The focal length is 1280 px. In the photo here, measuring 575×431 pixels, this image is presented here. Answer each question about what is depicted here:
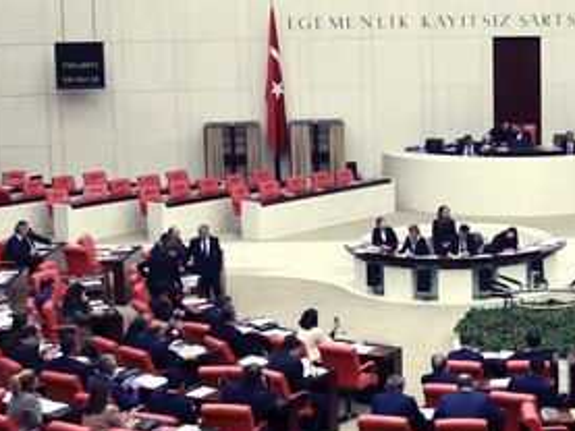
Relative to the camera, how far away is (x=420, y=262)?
17817 millimetres

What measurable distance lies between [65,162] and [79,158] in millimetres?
307

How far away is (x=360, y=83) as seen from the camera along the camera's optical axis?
27.2 m

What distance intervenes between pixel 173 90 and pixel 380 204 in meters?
5.42

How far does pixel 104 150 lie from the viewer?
2785 cm

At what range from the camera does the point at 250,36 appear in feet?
89.2

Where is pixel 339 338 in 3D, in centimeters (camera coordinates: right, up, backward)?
(60, -140, -1469)

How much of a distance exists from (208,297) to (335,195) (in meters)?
7.03

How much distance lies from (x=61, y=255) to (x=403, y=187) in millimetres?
8145

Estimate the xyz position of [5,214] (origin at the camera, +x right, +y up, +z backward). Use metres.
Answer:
(-4.78, 0.05, -23.40)

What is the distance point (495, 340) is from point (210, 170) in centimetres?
1337

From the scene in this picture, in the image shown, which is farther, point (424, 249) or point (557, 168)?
point (557, 168)

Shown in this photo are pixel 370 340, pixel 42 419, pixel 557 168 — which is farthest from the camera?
pixel 557 168

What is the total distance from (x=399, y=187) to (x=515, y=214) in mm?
2698

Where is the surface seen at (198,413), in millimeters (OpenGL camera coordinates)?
(-735, -1701, -11460)

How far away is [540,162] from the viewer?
936 inches

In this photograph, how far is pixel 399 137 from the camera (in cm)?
2736

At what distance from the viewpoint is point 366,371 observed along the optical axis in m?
13.3

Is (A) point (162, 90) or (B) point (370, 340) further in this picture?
(A) point (162, 90)

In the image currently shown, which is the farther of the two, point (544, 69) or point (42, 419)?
point (544, 69)

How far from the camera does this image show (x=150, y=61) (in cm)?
2749

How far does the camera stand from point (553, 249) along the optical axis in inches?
725

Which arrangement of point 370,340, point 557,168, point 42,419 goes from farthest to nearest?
point 557,168
point 370,340
point 42,419
